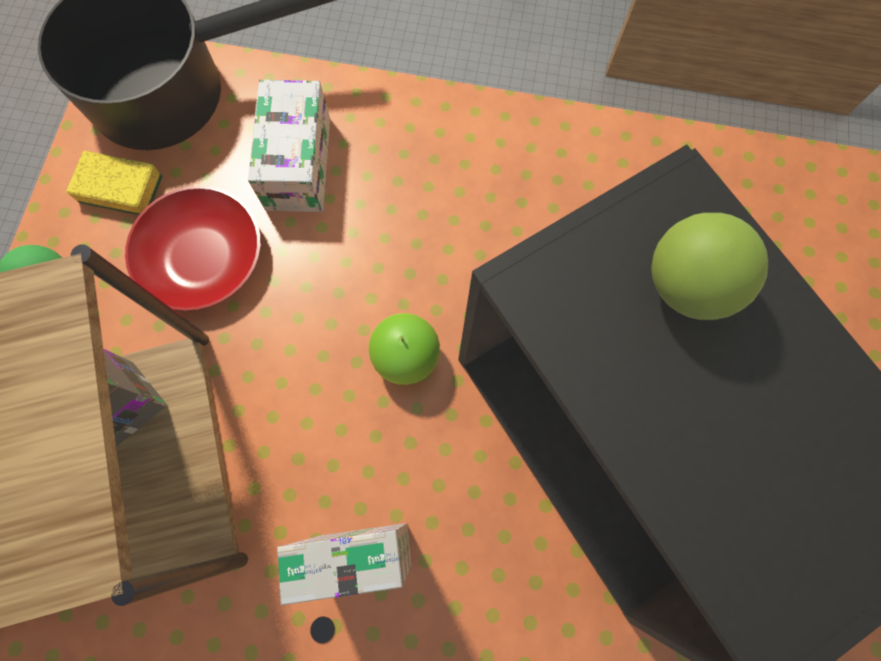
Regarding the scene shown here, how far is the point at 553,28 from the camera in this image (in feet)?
6.06

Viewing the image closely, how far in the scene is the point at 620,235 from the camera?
428 mm

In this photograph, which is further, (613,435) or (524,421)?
(524,421)

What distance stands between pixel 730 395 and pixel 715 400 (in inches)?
0.43

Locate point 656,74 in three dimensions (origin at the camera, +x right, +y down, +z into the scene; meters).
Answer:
(0.613, -0.728, 1.756)

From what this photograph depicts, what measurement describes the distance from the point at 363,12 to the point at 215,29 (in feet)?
4.37

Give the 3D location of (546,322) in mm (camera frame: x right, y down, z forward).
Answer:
(71, -5, 411)

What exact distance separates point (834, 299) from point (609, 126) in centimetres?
32.8

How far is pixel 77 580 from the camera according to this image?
1.274ft

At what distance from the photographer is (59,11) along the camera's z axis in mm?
694

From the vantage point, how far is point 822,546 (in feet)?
1.23

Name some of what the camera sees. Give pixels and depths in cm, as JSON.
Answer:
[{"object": "sponge", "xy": [113, 182], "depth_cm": 70.4}]

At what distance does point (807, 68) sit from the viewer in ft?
5.36

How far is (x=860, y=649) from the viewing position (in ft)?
1.98

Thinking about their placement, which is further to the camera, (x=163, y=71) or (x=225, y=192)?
(x=163, y=71)

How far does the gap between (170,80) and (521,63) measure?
1366 millimetres

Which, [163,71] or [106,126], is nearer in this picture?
[106,126]

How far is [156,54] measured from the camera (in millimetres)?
779
